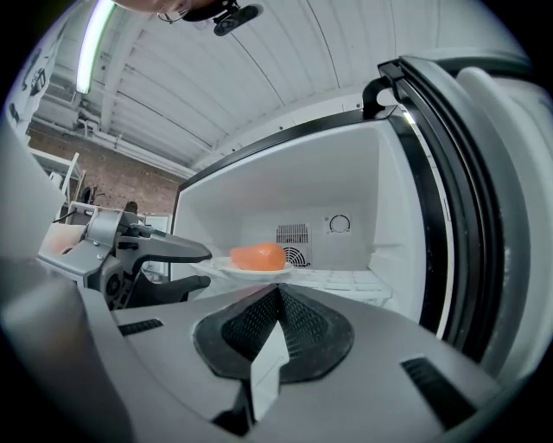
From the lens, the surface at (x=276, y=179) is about 18.9cm away.
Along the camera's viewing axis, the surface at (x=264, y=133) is 186.6cm out.
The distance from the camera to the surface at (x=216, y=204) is 29.4cm.
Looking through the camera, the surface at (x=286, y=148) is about 13.0cm away.
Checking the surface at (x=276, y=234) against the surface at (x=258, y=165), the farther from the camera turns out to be the surface at (x=276, y=234).
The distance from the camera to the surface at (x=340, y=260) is 25.9cm.
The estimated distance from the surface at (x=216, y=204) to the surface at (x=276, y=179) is 18.0cm.
